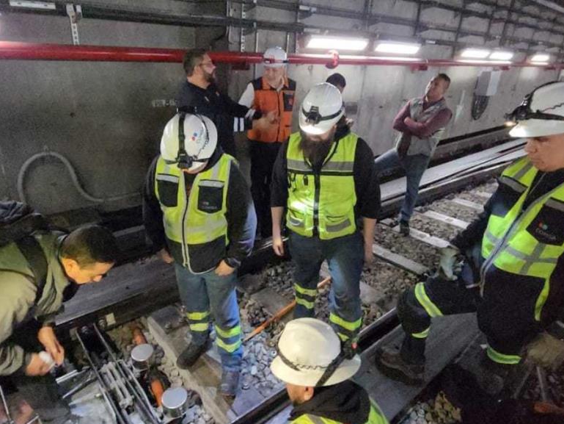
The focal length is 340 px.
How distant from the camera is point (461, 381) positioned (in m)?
3.02

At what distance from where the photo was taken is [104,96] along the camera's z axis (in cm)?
442

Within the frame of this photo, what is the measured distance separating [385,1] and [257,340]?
23.6 ft

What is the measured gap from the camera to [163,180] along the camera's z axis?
91.1 inches

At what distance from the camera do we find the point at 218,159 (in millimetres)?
2330

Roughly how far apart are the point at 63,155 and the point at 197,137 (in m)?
3.24

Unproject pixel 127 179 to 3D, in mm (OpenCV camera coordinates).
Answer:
(-2372, -494, 5050)

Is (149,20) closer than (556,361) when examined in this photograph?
No

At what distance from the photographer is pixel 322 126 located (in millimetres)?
2438

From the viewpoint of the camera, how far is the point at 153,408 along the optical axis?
2.61 meters

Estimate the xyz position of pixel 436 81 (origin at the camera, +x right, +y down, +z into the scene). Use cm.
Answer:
(201, -171, 462)

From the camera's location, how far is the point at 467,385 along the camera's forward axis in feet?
9.82

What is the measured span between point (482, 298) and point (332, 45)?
213 inches

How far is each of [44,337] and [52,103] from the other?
10.7 feet

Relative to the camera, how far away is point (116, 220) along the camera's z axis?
16.7 feet

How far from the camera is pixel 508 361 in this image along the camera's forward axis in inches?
99.4

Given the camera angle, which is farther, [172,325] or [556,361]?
[172,325]

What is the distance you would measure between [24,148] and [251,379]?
3.81 metres

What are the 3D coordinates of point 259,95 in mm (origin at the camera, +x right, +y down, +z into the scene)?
(-331, -1624, 4766)

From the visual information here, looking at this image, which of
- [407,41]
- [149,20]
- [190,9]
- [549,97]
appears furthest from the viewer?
[407,41]

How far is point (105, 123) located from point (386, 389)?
15.0 feet

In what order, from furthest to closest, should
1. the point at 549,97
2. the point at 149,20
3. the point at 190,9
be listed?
the point at 190,9 > the point at 149,20 > the point at 549,97

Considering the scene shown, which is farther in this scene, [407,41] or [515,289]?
[407,41]
